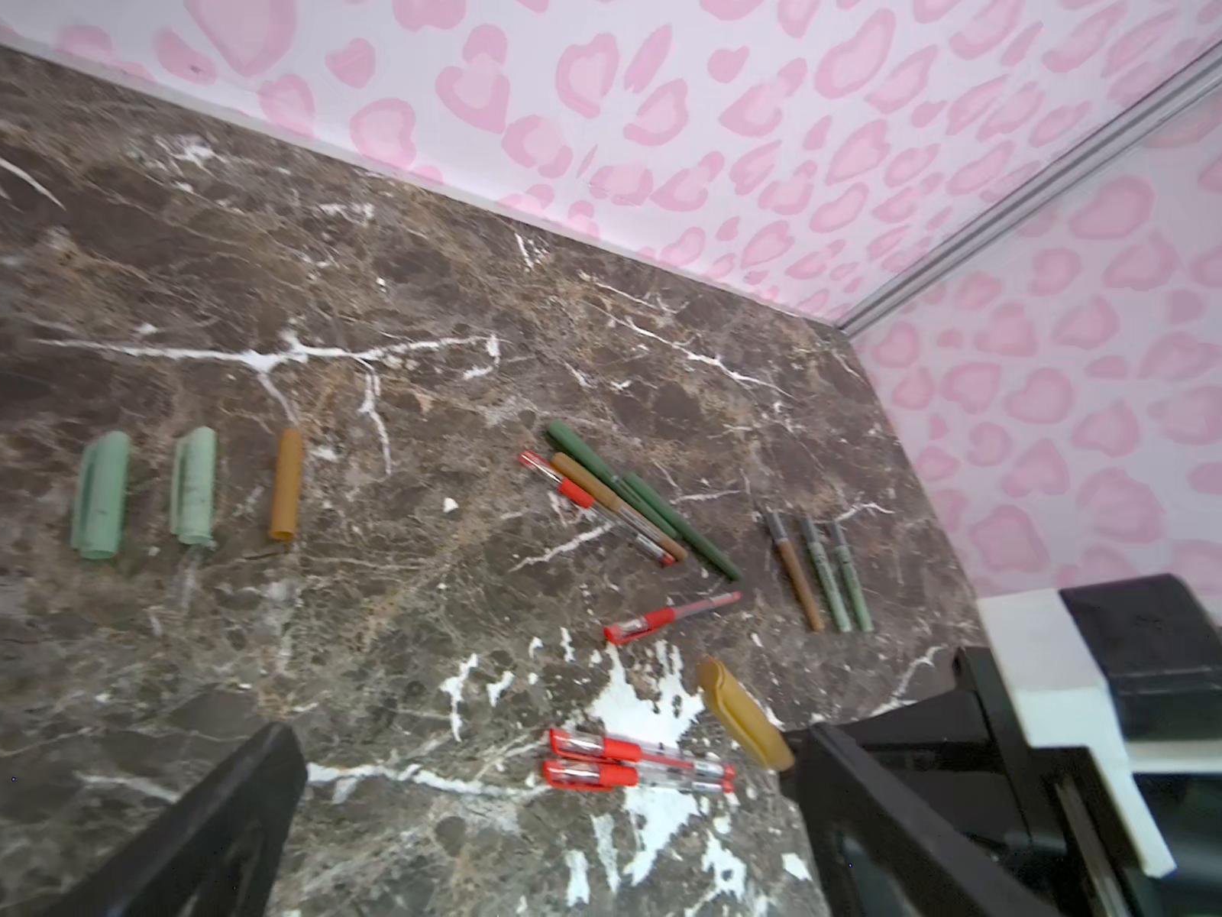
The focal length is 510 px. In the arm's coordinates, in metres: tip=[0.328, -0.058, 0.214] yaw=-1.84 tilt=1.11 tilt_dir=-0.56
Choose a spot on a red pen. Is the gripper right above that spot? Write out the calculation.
Red pen: pixel (631, 628)
Going straight down, the gripper lands at: (329, 782)
Gap right in the picture: about 0.186 m
Gap up in the picture: about 0.091 m
Picture right, in the arm's axes = (cos(yaw), sin(yaw)) = (cos(-1.84), sin(-1.84)) = (-0.266, -0.964)
Picture up, in the arm's axes = (-sin(yaw), cos(yaw)) = (0.964, -0.266)
Move = gap right * picture right + gap up * picture up = 0.186 * (-0.266, -0.964) + 0.091 * (0.964, -0.266) = (0.038, -0.204) m
Goal = tip + move = (0.328, -0.058) + (0.038, -0.204) = (0.366, -0.262) m
Distance to move = sqrt(0.038^2 + (-0.204)^2) = 0.208 m
Lined up (within 0.02 m)? 0.208 >= 0.02, so no
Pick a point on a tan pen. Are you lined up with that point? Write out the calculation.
Tan pen: pixel (564, 463)
Going straight down, the gripper lands at: (329, 782)
Gap right in the picture: about 0.128 m
Gap up in the picture: about 0.198 m
Picture right, in the arm's axes = (cos(yaw), sin(yaw)) = (cos(-1.84), sin(-1.84)) = (-0.266, -0.964)
Picture up, in the arm's axes = (-sin(yaw), cos(yaw)) = (0.964, -0.266)
Move = gap right * picture right + gap up * picture up = 0.128 * (-0.266, -0.964) + 0.198 * (0.964, -0.266) = (0.157, -0.176) m
Goal = tip + move = (0.328, -0.058) + (0.157, -0.176) = (0.485, -0.234) m
Distance to move = sqrt(0.157^2 + (-0.176)^2) = 0.236 m
Lined up (within 0.02 m)? 0.236 >= 0.02, so no
